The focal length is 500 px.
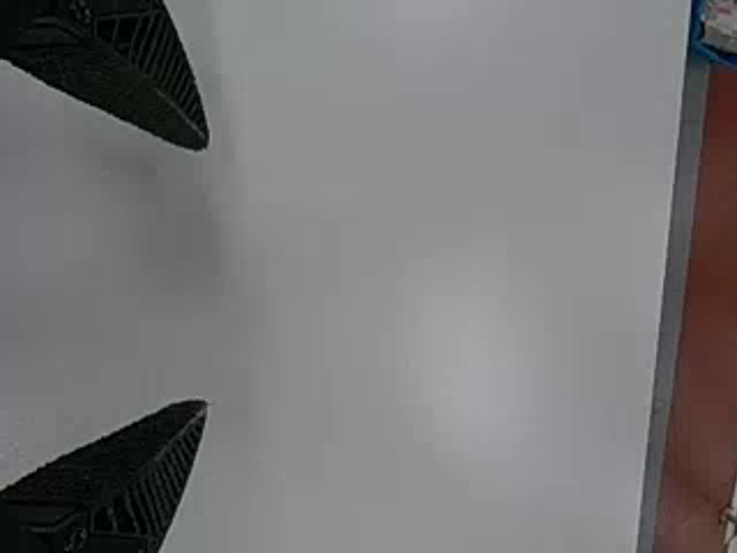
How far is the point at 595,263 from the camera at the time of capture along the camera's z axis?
33.4 centimetres

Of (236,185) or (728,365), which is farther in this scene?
(728,365)

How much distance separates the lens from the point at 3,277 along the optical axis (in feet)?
0.843

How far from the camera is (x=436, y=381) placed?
1.047 ft

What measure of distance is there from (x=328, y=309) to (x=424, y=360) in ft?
0.229

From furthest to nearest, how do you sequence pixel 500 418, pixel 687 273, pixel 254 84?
pixel 687 273 > pixel 500 418 > pixel 254 84

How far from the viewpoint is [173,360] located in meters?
0.282

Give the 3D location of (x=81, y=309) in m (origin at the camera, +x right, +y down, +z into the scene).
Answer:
(-0.147, 0.017, 0.266)

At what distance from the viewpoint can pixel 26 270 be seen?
0.259 meters

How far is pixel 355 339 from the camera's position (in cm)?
30.5

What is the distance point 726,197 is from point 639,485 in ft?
6.556

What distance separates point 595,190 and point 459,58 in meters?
0.126

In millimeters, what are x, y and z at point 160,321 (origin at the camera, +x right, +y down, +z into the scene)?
(-111, 24, 276)

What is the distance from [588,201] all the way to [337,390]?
7.96 inches

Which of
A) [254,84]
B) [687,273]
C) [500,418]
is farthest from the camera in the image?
[687,273]

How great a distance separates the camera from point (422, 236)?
0.952 ft

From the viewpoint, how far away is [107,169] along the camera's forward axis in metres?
0.263

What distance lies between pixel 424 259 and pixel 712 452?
114.72 inches

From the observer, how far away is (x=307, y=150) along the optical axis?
0.266 m

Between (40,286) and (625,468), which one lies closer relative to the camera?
(40,286)

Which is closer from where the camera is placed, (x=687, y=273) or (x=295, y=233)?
(x=295, y=233)

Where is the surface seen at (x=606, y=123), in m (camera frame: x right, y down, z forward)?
(0.151, -0.097, 0.304)

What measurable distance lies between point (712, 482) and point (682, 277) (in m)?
1.391
